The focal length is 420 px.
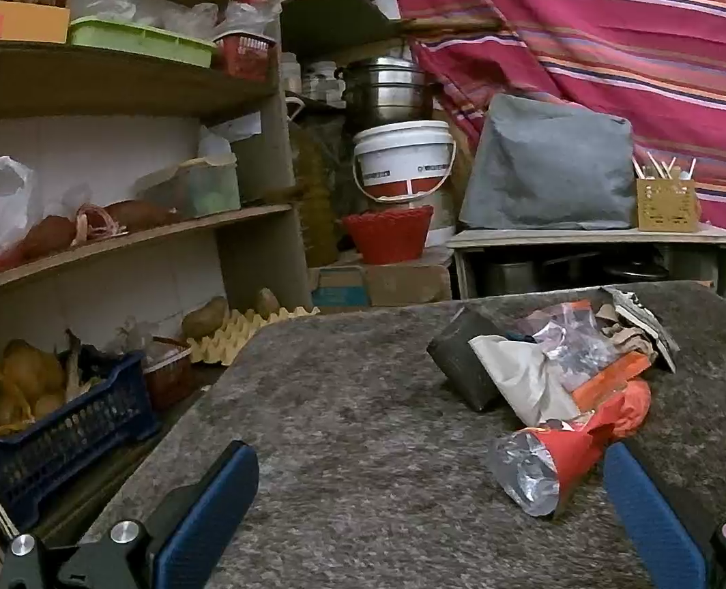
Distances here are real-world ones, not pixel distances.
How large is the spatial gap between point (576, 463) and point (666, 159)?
1.272 metres

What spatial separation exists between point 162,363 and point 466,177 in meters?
0.997

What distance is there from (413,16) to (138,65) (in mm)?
1054

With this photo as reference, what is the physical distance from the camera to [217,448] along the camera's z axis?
1.121ft

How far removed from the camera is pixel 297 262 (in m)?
1.002

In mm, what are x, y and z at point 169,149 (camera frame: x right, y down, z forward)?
(-470, -347, 893)

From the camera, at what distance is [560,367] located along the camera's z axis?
0.995 ft

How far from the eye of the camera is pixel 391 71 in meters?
1.112

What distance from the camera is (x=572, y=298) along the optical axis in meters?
0.568

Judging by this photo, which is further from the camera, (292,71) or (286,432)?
(292,71)

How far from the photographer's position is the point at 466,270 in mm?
1016

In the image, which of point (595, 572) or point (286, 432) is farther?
point (286, 432)

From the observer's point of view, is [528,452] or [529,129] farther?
[529,129]

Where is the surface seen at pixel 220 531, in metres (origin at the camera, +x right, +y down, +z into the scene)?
(-0.036, 0.054, 0.084)

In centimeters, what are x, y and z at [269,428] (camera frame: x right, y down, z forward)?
(-8.8, 12.0, 36.7)

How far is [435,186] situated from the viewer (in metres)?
1.166

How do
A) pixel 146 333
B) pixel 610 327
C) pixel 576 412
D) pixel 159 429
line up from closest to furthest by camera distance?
pixel 576 412, pixel 610 327, pixel 159 429, pixel 146 333

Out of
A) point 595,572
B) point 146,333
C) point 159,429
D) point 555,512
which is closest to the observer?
point 595,572

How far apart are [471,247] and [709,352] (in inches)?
26.62

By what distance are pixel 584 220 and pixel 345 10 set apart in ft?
2.921

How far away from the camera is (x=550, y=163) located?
94.4 cm

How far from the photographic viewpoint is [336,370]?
1.555 ft

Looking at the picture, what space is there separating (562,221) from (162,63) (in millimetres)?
964
